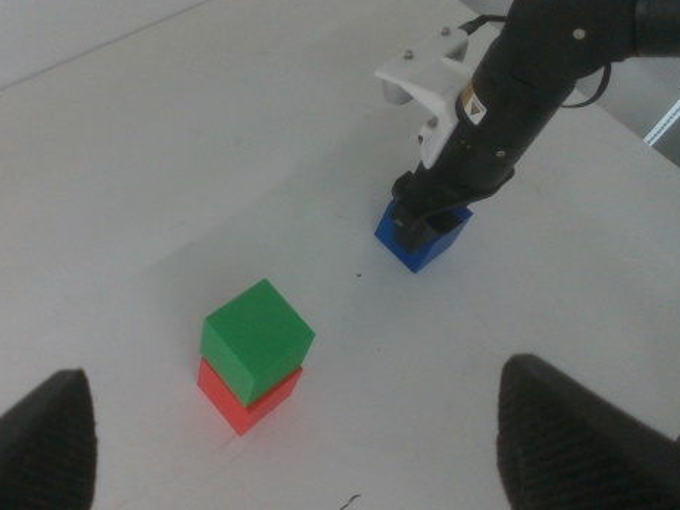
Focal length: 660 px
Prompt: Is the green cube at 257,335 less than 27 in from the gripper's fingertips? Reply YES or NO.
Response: YES

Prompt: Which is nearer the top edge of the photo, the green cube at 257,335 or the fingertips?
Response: the green cube at 257,335

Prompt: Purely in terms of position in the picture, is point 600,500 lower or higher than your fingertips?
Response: lower

